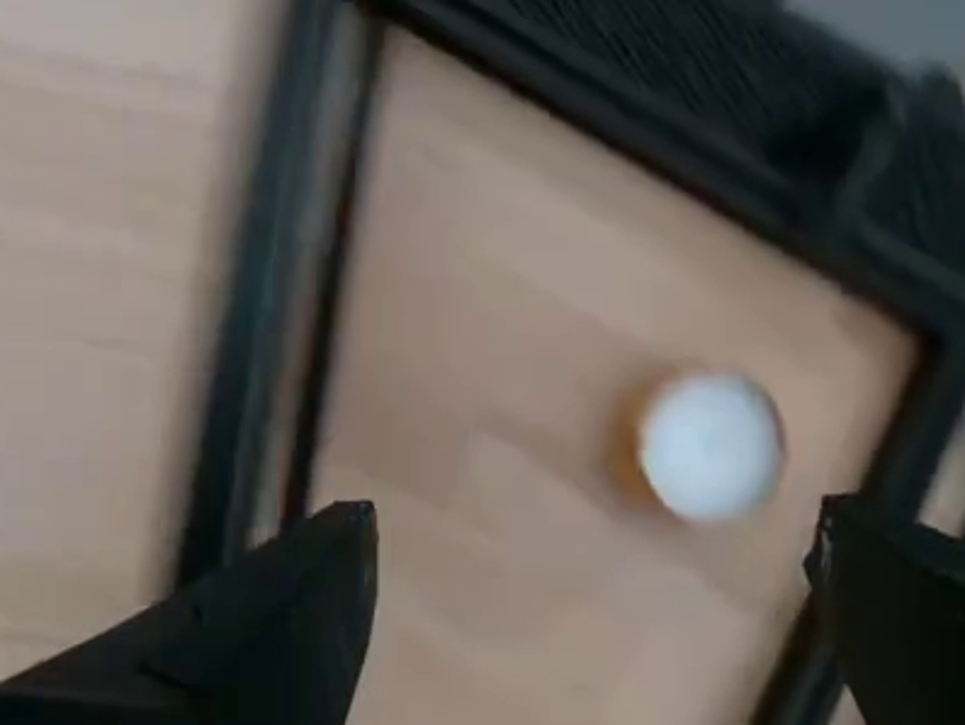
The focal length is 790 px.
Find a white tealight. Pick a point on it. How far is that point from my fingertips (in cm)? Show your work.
Where the fingertips would meet: at (590, 524), depth: about 10.9 cm
White tealight: at (710, 441), depth: about 29.0 cm
Ahead = object depth - fingertip depth = 29.0 - 10.9 = 18.1 cm
Right of the fingertips: about 6.2 cm
Down from the fingertips: about 0.1 cm
Total distance = sqrt(ahead^2 + right^2 + down^2) = sqrt(18.1^2 + 6.2^2 + 0.1^2) = 19.1 cm
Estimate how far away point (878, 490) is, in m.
0.317
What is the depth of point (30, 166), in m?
0.141
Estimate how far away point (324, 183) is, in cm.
29.6
